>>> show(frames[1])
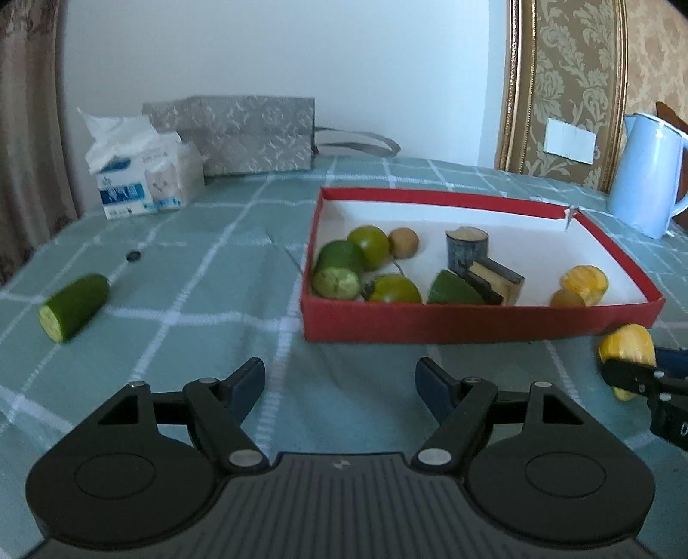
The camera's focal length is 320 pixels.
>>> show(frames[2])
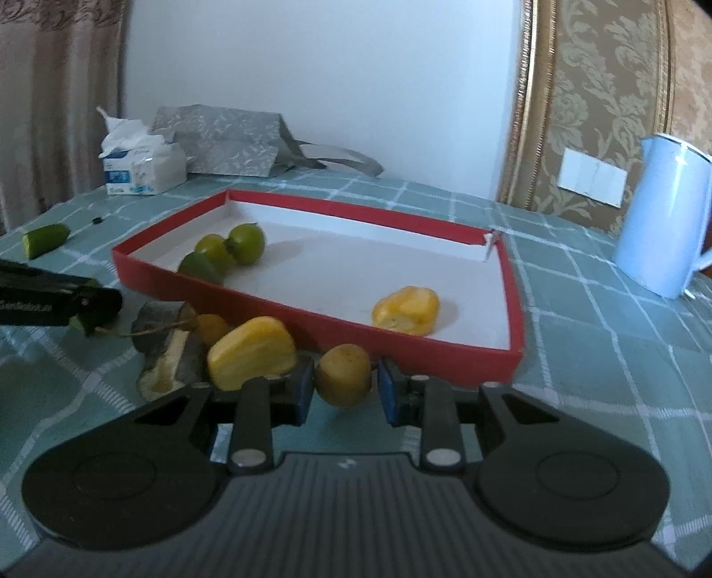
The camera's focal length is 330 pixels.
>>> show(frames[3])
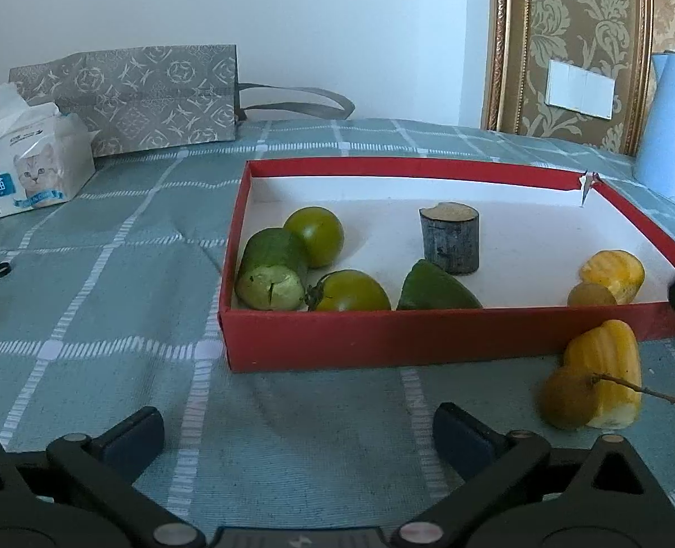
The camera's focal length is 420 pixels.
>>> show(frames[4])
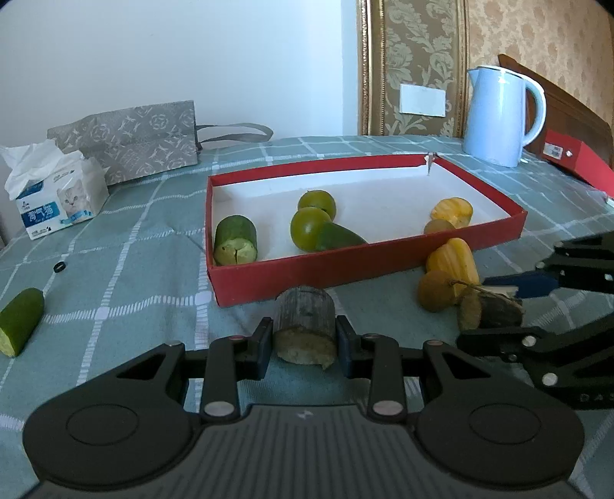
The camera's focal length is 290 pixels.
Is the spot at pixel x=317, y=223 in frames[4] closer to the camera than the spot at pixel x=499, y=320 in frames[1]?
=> No
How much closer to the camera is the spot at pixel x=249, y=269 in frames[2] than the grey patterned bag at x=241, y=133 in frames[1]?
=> 16 cm
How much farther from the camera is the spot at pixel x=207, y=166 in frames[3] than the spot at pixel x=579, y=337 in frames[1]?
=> 21 cm
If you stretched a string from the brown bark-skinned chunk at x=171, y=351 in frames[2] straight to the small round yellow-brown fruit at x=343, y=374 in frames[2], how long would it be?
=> Approximately 9 cm
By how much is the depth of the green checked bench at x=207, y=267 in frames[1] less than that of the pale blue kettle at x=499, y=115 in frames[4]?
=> 22 cm
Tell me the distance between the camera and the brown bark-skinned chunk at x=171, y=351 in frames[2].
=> Approximately 15 cm
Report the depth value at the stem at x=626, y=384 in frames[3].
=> Approximately 14 cm
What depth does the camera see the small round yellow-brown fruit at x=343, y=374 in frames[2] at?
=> Approximately 13 cm
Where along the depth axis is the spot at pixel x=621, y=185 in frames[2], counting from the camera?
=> Approximately 54 cm
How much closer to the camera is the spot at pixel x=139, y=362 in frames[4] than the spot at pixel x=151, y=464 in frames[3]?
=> 5 cm
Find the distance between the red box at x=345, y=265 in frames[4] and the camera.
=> Approximately 19 cm
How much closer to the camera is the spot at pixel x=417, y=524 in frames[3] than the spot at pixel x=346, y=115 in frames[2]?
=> 70 cm
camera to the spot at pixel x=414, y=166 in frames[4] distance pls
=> Approximately 39 cm
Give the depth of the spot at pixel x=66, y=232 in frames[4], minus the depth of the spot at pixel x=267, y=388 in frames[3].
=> 13 cm
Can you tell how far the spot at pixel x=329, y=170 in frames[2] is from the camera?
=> Approximately 65 cm
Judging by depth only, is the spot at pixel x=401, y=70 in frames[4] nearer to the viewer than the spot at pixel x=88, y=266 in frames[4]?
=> No
